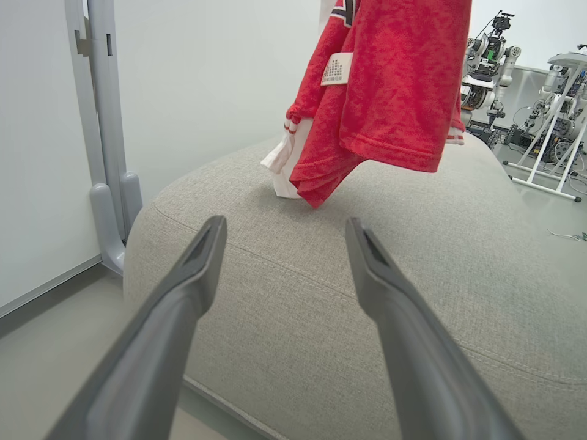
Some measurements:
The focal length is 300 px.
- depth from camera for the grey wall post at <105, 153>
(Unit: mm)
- 555 mm
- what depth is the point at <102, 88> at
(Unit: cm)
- 50.4 cm
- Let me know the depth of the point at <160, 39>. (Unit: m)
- 0.565 m
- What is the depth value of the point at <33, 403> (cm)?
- 42.1 cm
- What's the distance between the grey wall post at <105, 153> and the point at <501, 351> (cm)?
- 66.2 cm
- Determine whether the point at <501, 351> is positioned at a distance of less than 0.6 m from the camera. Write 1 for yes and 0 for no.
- 1
